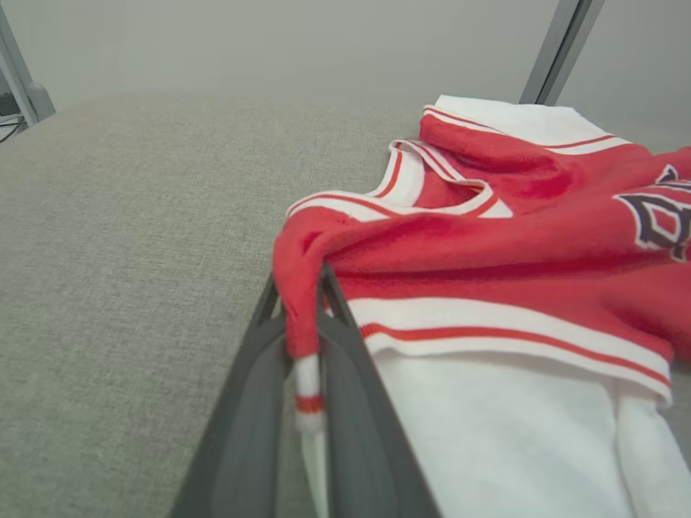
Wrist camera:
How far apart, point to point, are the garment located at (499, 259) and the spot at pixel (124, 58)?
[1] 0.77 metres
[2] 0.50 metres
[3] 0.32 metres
[1]
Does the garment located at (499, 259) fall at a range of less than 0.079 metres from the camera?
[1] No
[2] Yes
[1]
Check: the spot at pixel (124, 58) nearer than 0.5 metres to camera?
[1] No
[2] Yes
[1]
